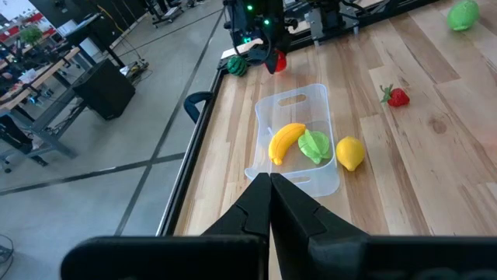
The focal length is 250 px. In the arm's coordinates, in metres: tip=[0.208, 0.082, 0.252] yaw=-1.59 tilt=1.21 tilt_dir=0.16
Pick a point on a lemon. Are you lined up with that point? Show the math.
Lemon: pixel (351, 152)
Going straight down, the gripper lands: below the image
Gap right in the image: about 0.053 m
Gap up in the image: about 0.210 m
Image right, in the arm's axes = (cos(yaw), sin(yaw)) = (cos(-1.59), sin(-1.59)) = (-0.019, -1.000)
Image up, in the arm's axes = (-sin(yaw), cos(yaw)) = (1.000, -0.019)
Move = gap right * image right + gap up * image up = 0.053 * (-0.019, -1.000) + 0.210 * (1.000, -0.019) = (0.209, -0.057) m
New position = tip + move = (0.208, 0.082) + (0.209, -0.057) = (0.417, 0.025) m
Distance to move = sqrt(0.209^2 + (-0.057)^2) = 0.217 m
Lined up (within 0.02 m)? 0.217 >= 0.02, so no
